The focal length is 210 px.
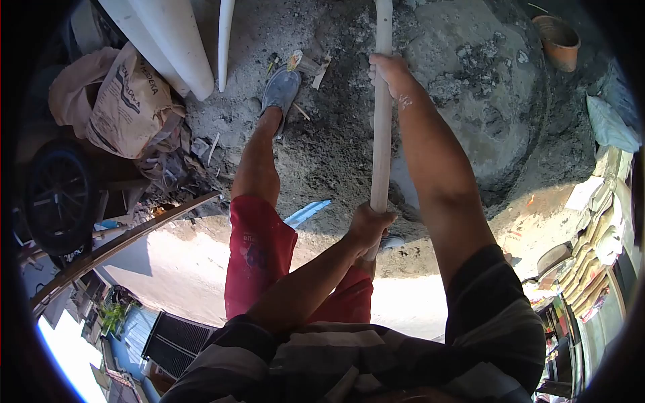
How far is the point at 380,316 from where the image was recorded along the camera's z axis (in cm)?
195.7

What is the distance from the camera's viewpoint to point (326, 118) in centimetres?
73.5

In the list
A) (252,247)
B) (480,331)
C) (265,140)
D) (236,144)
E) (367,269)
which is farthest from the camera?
(367,269)

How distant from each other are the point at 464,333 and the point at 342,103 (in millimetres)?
764

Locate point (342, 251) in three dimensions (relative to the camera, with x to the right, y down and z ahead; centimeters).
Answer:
(2.2, 9.6, 37.4)

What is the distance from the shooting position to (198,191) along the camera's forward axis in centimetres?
108.2

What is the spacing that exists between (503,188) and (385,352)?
96.2 cm

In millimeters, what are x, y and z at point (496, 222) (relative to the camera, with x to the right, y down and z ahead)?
(1106, 153, 1053)

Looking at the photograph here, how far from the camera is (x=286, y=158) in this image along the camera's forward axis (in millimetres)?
819

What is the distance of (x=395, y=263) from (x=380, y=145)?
1.190 metres

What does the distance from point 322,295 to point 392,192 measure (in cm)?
56.7

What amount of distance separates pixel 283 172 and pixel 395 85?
0.640m

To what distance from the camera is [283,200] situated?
3.521 feet

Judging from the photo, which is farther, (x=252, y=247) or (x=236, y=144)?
(x=236, y=144)

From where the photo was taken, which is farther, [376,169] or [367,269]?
[367,269]

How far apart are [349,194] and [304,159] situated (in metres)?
0.263

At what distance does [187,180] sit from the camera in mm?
972

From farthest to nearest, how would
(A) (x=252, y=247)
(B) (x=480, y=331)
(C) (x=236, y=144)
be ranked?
1. (C) (x=236, y=144)
2. (A) (x=252, y=247)
3. (B) (x=480, y=331)

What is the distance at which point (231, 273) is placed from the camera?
1.235ft

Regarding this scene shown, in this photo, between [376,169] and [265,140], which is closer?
[376,169]

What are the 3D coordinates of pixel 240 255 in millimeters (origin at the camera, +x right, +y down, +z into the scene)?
(-177, 111, 372)

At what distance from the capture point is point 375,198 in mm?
408

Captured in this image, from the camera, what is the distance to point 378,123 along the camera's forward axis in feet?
1.295
